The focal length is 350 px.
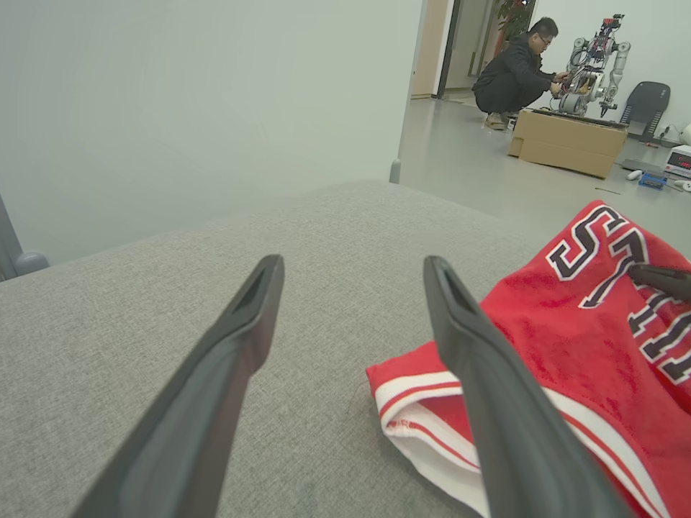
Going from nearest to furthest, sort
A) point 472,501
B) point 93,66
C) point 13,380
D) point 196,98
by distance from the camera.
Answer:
point 472,501
point 13,380
point 93,66
point 196,98

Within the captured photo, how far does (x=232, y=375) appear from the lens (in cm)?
7.1

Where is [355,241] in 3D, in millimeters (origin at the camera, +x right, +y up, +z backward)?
(11, 20, -385)

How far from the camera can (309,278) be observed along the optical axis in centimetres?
31.3

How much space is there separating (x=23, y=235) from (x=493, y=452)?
2.274ft

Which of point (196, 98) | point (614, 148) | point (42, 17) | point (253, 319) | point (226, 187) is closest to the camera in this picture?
point (253, 319)

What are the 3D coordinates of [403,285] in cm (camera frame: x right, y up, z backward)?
(5.2, -2.4, -32.0)

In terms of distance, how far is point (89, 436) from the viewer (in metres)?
0.175

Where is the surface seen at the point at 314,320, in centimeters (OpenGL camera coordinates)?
(-2.3, -4.6, -26.7)

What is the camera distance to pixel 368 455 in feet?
0.615

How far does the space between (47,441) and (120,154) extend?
52.9 cm

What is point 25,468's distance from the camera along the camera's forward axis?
0.157 meters

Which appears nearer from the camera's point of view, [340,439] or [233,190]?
[340,439]

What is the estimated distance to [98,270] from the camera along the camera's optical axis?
0.308 meters

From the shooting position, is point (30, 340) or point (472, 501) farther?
point (30, 340)

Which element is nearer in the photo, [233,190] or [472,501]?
[472,501]

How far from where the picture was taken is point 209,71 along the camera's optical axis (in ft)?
2.007

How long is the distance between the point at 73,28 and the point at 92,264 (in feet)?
1.238

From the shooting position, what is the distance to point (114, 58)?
0.503 metres

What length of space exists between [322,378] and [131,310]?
0.152 meters

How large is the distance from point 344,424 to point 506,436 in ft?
0.502

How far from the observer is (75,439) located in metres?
0.172

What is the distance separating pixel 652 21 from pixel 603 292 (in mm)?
4002
